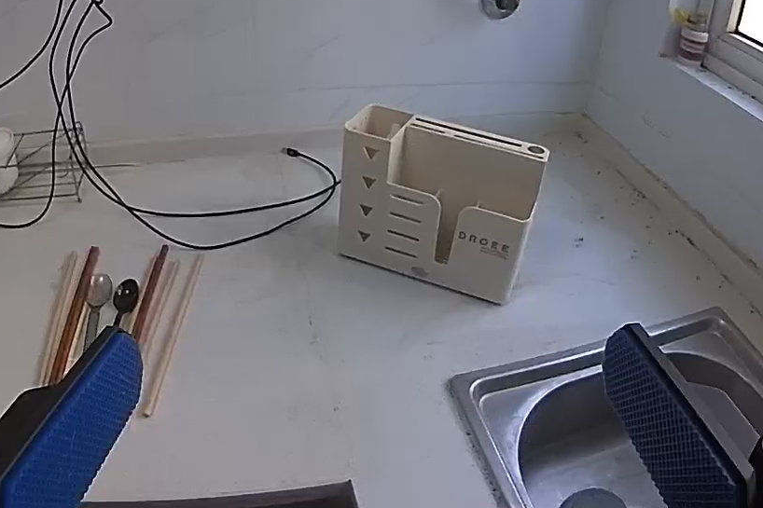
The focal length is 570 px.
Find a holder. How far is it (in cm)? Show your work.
Position in the image: (438, 215)
Edges: (343, 177), (530, 228)
Span in pixels = sqrt((530 - 343)^2 + (228 - 177)^2) = 194 px
True span ≈ 20.8 cm
Depth = focal length * true span / span in pixels = 570 * 20.8 / 194 = 61.1 cm
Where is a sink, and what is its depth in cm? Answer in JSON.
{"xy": [601, 477], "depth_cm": 57.0}
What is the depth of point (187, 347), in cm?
53.8
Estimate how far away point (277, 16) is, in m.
0.792
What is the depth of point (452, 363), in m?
0.548
